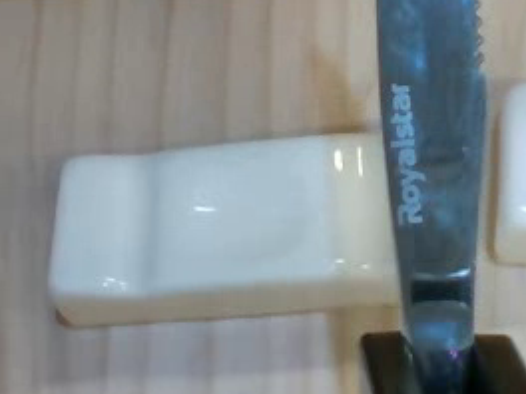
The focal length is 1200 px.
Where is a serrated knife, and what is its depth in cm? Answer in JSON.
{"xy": [429, 14], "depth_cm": 16.3}
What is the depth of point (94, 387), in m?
0.309
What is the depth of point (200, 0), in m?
0.343
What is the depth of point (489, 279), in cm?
29.6
